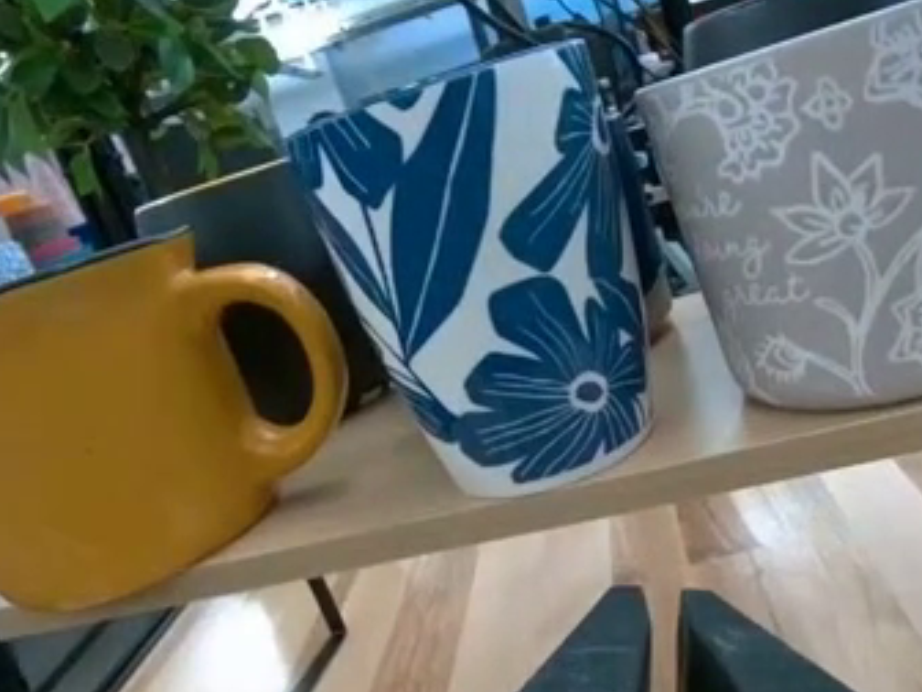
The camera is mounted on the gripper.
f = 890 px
Q1. camera view, up or down, to get the fingers pointed at the grey mug at (x=857, y=210)
A1. up

Q2. The white mug at (x=487, y=278), left or right of the fingertips, and how much?
A2. left: 0.035m

Q3. How far is it, along the gripper's heading, from the fingertips to the grey mug at (x=857, y=210)?
A3. roughly 0.122m

Q4. I want to know how far the white mug at (x=487, y=278) is from the camera.
A4. roughly 0.226m

Q5. Left or right: where is the grey mug at (x=857, y=210) relative to the jaws?
A5. right

